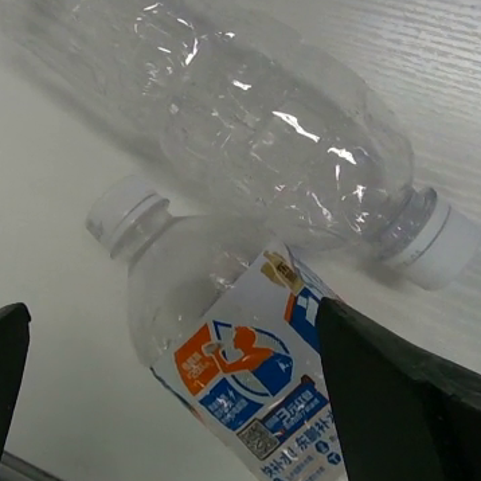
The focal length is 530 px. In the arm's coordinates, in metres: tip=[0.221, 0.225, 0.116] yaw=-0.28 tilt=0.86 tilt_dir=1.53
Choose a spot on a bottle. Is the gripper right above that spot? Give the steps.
Bottle: pixel (251, 112)
Going straight down, the gripper lands at: (199, 297)
Error right in the picture ≈ 0.010 m
Error up in the picture ≈ 0.070 m
Picture right, in the arm's axes = (cos(yaw), sin(yaw)) = (cos(-0.28), sin(-0.28)) = (0.961, -0.276)
Picture up, in the arm's axes = (-sin(yaw), cos(yaw)) = (0.276, 0.961)
Move = error right × picture right + error up × picture up = 0.010 × (0.961, -0.276) + 0.070 × (0.276, 0.961) = (0.029, 0.065) m
Target = tip + move = (0.221, 0.225) + (0.029, 0.065) = (0.250, 0.290) m
Distance to move = √(0.029² + 0.065²) = 0.071 m
Lined up (within 0.02 m)? 0.071 ≥ 0.02, so no
